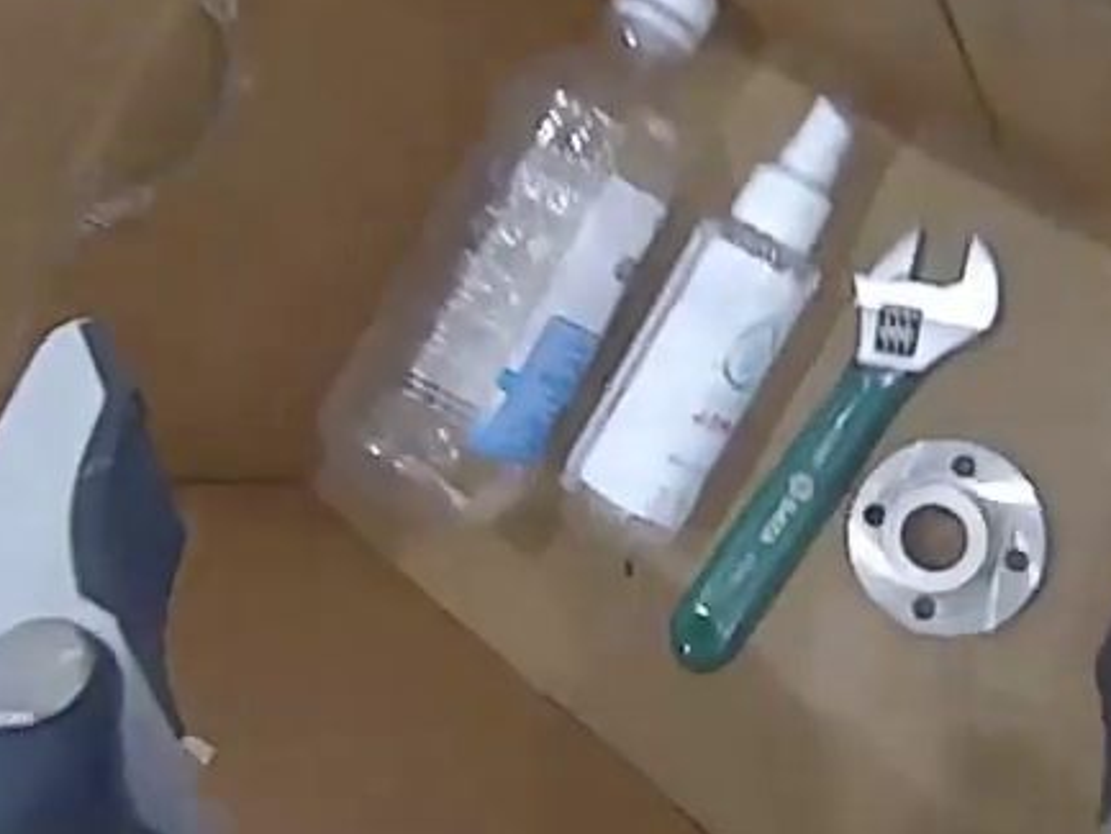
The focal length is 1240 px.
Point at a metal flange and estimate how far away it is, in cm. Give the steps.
Location: (948, 527)
Edge pixels: (874, 464), (1023, 613)
Size in pixels = sqrt((1023 - 874)^2 + (613 - 464)^2) = 211 px
Actual size ≈ 5.8 cm
Depth = focal length * actual size / size in pixels = 1240 * 5.8 / 211 = 34.1 cm
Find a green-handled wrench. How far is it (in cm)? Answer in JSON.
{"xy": [830, 442], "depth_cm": 36.2}
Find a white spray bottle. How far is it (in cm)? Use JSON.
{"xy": [714, 337], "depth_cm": 35.2}
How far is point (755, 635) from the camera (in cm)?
36.8
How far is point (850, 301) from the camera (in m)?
0.37
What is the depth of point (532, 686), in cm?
38.6
